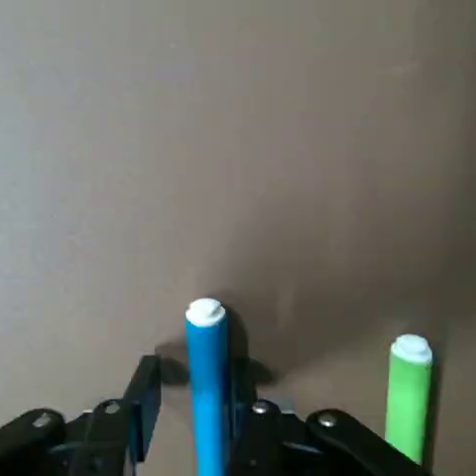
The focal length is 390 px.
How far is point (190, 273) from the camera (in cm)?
14.7
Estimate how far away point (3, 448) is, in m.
0.091
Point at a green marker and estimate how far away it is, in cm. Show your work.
Position in the image: (411, 397)
Edges: (387, 397), (430, 400)
Size in the image = √((430 − 387)² + (400 − 397)²) = 43 px
Real size ≈ 1.7 cm
Depth = focal length × real size / size in the image = 390 × 1.7 / 43 = 15.4 cm
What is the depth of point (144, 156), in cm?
13.6
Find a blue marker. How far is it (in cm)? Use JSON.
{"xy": [207, 376], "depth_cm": 14.6}
